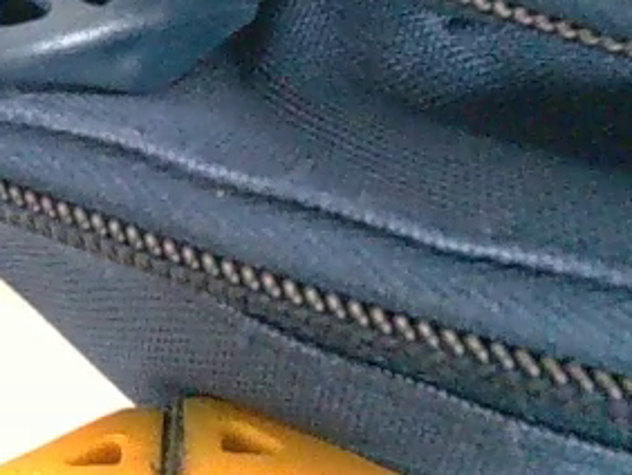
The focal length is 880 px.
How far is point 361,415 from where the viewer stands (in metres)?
0.084

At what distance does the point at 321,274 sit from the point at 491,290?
1.3 centimetres

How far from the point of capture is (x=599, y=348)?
0.229 feet

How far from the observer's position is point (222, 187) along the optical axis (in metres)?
0.075

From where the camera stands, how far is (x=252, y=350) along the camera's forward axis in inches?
3.35

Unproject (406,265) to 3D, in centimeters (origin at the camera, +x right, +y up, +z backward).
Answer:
(0.7, -0.2, -7.3)

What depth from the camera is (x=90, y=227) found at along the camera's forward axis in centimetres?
7.7

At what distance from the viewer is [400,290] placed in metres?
0.072

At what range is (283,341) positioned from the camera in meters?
0.082

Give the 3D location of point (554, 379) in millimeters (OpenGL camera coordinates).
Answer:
(17, -10, -71)

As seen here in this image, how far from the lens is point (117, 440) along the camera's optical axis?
0.083 meters

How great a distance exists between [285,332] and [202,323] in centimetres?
1.0

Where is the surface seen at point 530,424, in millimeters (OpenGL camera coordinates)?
(16, -14, -74)

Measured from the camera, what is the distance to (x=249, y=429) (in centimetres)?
8.5
